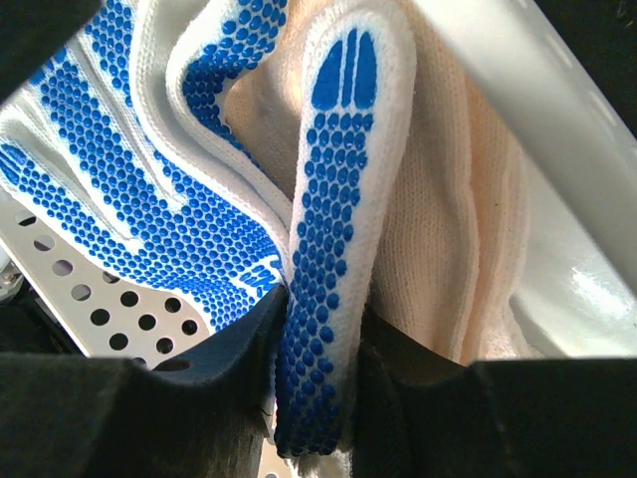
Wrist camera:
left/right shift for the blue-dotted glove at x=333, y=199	6 millimeters to the right.
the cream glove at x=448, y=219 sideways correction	37 millimeters to the right.
